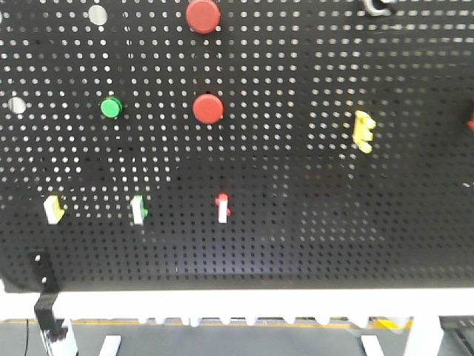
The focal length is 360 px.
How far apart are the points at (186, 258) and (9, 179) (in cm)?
29.4
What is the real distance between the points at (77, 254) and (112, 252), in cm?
6.0
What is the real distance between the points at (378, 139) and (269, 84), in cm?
18.0
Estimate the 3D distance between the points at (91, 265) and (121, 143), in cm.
23.6
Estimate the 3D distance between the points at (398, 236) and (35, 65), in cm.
58.8
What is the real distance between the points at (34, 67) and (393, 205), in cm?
54.6
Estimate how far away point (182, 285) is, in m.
0.642
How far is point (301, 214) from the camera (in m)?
0.572
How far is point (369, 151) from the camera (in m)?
0.533
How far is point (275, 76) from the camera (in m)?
0.477
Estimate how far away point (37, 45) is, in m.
0.455
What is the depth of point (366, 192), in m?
0.559
